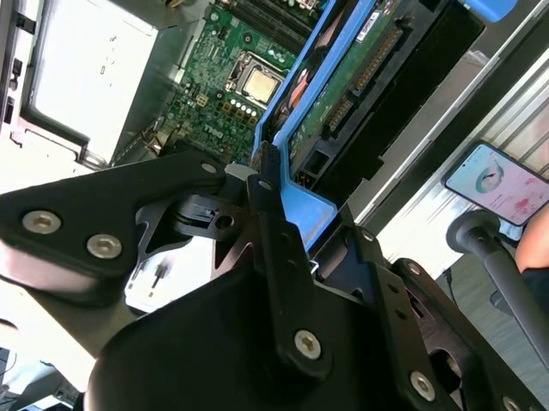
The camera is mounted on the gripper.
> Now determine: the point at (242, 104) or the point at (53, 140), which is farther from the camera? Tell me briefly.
the point at (242, 104)
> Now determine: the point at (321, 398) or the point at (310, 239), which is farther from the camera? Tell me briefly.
the point at (310, 239)
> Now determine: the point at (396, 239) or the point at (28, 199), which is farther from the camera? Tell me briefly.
the point at (396, 239)
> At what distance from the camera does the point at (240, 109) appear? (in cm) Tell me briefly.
42.6cm from the camera.
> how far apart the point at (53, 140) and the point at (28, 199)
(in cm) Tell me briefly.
Somewhere around 27.8cm.
